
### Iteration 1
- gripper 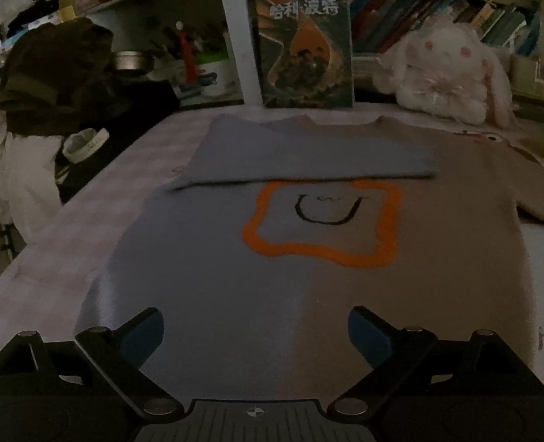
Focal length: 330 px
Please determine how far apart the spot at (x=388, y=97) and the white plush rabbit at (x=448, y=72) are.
approximately 5.1 in
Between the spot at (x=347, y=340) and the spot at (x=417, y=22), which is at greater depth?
the spot at (x=417, y=22)
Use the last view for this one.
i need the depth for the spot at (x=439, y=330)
approximately 7.2 in
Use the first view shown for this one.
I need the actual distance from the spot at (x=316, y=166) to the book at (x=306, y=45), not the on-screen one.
approximately 10.6 in

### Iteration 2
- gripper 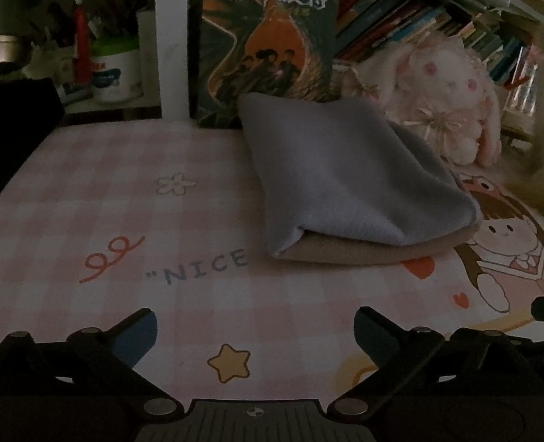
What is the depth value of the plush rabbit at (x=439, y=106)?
approximately 14.5 in
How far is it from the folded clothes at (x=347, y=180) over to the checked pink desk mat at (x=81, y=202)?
approximately 9.4 in
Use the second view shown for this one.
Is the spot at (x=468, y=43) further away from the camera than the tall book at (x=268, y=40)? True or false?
true
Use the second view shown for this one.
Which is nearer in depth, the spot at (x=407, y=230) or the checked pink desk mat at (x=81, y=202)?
the spot at (x=407, y=230)
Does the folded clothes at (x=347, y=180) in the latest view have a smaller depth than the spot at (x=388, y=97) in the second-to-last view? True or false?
true
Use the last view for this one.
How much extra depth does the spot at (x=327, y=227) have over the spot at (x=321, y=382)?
approximately 1.4 in
